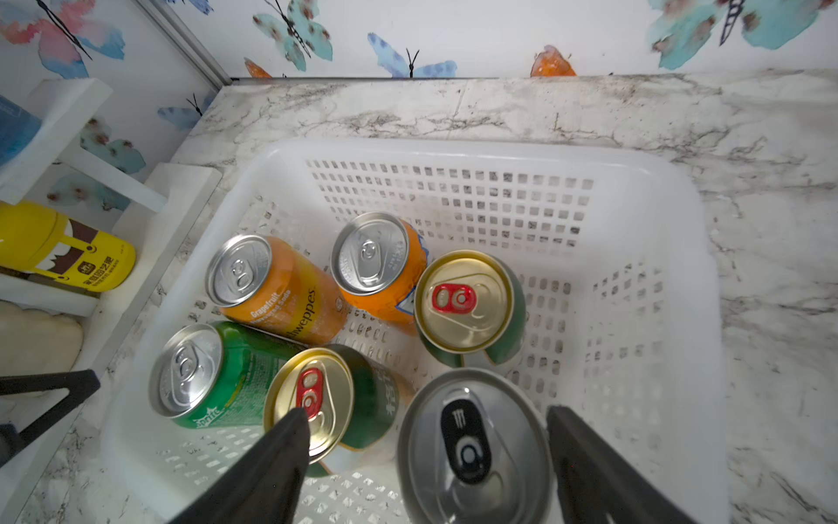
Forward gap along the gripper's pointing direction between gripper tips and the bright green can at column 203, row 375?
About 69 mm.
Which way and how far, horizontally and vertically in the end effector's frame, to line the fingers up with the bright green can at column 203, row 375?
Go 136 mm left and 53 mm down.
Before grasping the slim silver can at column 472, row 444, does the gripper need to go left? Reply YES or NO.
NO
